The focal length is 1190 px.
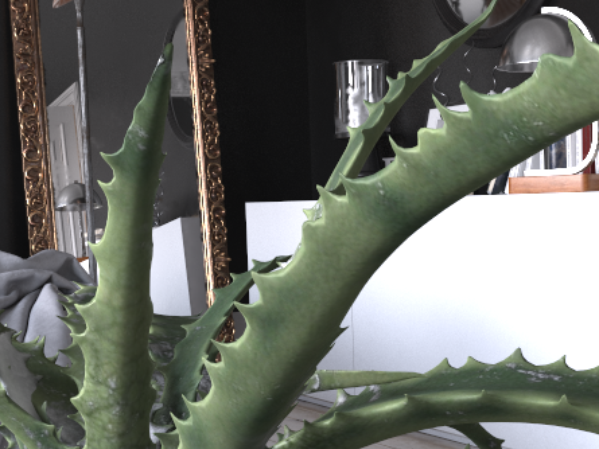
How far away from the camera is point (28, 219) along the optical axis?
545cm

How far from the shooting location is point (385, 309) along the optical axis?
14.9 ft

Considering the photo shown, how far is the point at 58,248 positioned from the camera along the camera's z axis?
5518mm

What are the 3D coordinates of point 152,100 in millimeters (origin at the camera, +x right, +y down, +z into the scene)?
(-31, -26, 254)

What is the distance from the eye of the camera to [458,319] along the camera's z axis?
13.5 feet

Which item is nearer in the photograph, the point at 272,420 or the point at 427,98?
the point at 272,420

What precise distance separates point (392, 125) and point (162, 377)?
17.2 ft

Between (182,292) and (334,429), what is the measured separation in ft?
18.1

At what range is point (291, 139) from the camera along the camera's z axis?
6277 millimetres

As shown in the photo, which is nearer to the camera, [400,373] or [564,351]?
[400,373]

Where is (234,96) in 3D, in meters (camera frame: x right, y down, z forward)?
(-0.33, -0.65, 6.12)

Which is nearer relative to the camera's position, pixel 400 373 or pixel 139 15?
pixel 400 373

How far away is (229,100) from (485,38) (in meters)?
1.64

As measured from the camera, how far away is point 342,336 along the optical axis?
15.8 feet

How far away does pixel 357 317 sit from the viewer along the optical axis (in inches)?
186

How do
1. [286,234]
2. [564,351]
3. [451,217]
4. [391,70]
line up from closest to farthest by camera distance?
1. [564,351]
2. [451,217]
3. [286,234]
4. [391,70]

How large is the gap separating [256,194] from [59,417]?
581 cm

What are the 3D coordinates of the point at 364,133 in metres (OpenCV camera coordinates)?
(0.02, -0.03, 0.34)

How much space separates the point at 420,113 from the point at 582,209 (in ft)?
6.39

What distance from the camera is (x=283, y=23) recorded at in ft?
20.5

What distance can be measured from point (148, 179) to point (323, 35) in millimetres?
5968

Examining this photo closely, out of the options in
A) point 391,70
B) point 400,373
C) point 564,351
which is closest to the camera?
point 400,373

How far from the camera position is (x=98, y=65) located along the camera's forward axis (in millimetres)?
5691
